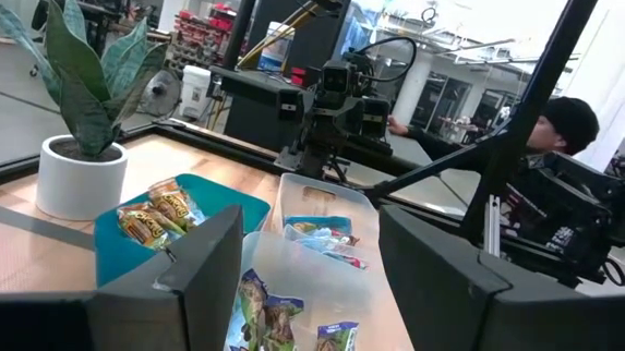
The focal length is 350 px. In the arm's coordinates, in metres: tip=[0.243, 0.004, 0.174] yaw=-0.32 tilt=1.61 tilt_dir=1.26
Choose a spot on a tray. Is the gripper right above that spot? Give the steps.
Tray: pixel (171, 219)
Spot straight below the gripper: below the image
Offset right in the image ≈ -0.088 m
Offset up in the image ≈ 0.253 m
Image right, in the arm's axes = (cos(yaw), sin(yaw)) = (cos(-0.32), sin(-0.32)) = (0.949, -0.315)
Image up, in the arm's axes = (-sin(yaw), cos(yaw)) = (0.315, 0.949)
Move = offset right × image right + offset up × image up = -0.088 × (0.949, -0.315) + 0.253 × (0.315, 0.949) = (-0.004, 0.268) m
Target = tip + move = (0.243, 0.004) + (-0.004, 0.268) = (0.239, 0.272) m
Length of the move = √((-0.004)² + 0.268²) = 0.268 m
Lined up (within 0.02 m)? 0.268 ≥ 0.02, so no
